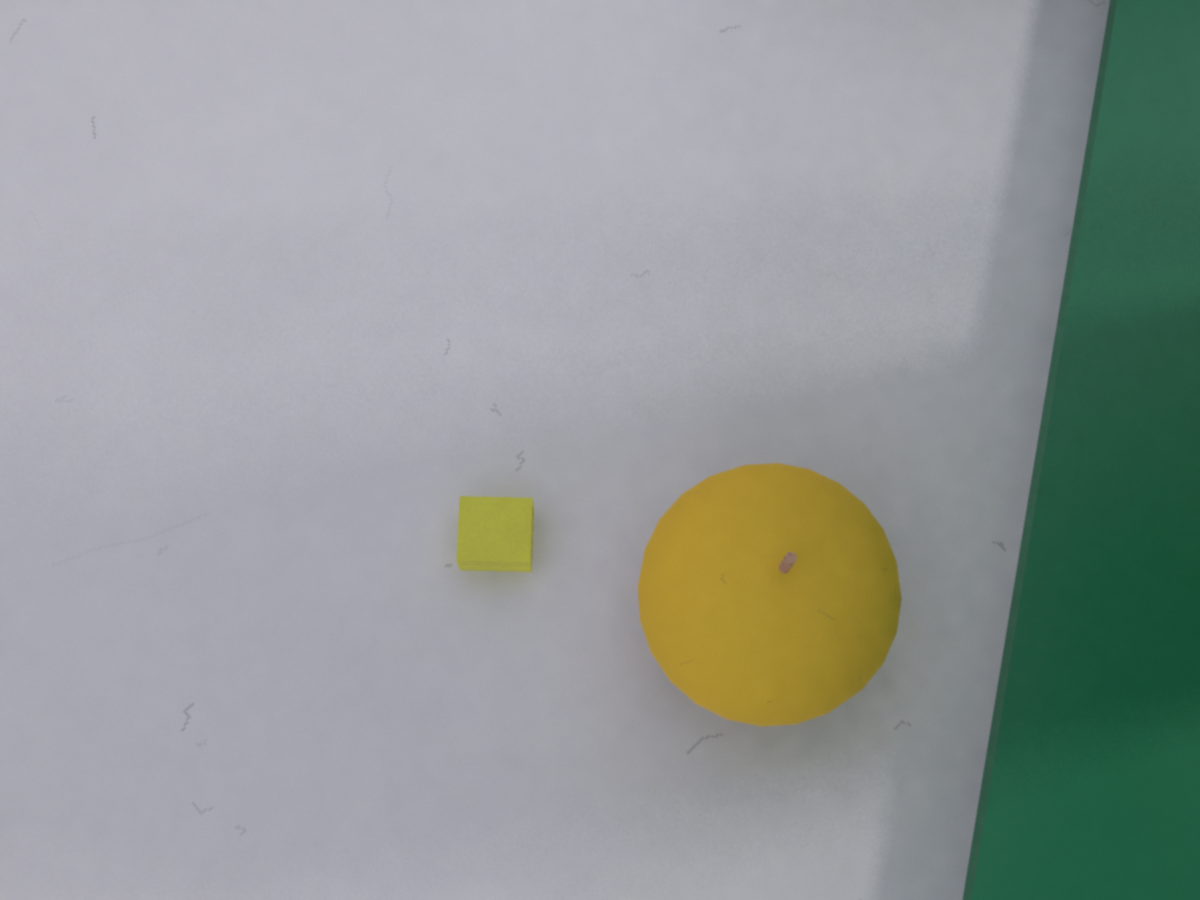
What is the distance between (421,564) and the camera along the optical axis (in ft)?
1.20

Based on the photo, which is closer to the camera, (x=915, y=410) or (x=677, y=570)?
(x=677, y=570)

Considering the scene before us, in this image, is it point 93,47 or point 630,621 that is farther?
point 93,47

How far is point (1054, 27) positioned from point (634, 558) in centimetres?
20.1

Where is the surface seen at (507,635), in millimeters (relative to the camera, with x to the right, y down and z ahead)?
(-23, 47, 359)

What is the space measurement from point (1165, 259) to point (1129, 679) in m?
0.12

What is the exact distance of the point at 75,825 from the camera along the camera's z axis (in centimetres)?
34.4

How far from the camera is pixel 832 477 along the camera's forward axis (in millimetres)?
372

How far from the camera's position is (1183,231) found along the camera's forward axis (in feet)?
1.26

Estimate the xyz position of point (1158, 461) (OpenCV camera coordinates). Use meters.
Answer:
(0.145, 0.003, 0.366)

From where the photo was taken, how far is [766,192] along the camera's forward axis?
15.60 inches

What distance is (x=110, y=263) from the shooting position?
38.8cm

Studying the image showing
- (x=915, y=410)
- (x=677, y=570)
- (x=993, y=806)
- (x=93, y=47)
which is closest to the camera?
(x=677, y=570)

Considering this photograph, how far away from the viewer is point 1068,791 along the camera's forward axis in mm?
341

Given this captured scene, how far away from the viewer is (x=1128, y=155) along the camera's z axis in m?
0.39

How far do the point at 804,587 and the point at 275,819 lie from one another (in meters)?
0.14

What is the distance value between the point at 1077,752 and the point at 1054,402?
90 mm

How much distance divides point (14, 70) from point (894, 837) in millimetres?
320

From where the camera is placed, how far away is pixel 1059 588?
356 millimetres

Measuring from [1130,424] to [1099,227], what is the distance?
0.185 ft

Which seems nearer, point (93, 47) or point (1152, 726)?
point (1152, 726)

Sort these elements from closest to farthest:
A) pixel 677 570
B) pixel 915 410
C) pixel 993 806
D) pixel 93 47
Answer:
1. pixel 677 570
2. pixel 993 806
3. pixel 915 410
4. pixel 93 47

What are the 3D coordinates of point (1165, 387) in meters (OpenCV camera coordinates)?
(0.149, -0.016, 0.372)
